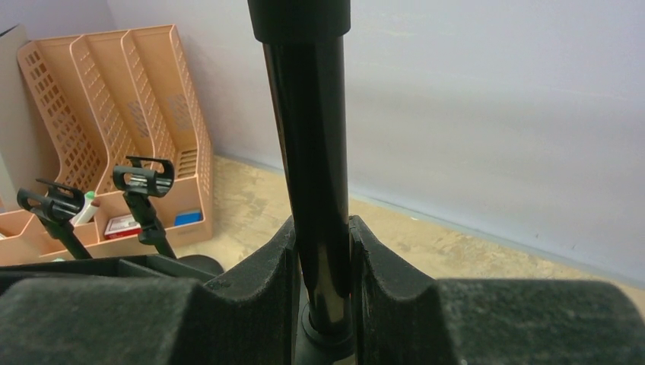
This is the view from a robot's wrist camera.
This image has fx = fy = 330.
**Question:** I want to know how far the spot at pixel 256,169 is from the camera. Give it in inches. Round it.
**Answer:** Maybe 28 inches.

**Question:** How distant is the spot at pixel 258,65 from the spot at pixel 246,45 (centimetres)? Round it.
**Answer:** It comes to 4 centimetres.

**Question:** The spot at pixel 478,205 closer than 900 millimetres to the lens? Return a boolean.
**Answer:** True

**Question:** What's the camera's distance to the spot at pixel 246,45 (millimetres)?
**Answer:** Somewhere near 603 millimetres.

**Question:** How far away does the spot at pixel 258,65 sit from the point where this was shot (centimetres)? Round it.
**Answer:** Roughly 61 centimetres from the viewpoint.

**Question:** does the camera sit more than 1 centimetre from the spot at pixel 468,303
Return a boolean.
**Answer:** True

